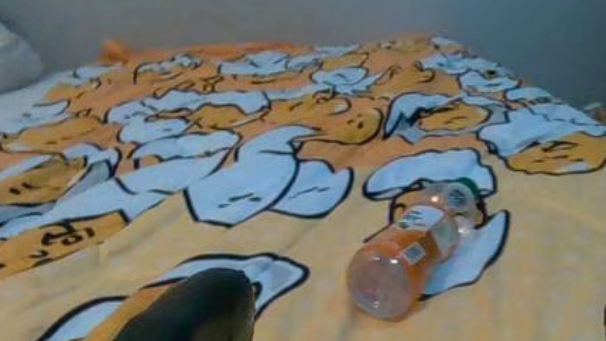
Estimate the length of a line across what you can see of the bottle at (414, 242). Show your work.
Real size ≈ 4.5 cm
Edge pixels: (390, 224), (439, 262)
Apparent size = √((439 − 390)² + (262 − 224)²) = 62 px
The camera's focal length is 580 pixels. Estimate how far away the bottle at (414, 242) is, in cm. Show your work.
Distance from the camera = focal length × real size / apparent size = 580 × 4.5 / 62 = 42.1 cm
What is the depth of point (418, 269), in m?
0.39
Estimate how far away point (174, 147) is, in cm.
72.5
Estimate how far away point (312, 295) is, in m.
0.41
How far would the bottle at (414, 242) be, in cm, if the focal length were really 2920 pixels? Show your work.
Distance from the camera = focal length × real size / apparent size = 2920 × 4.5 / 62 = 211.9 cm
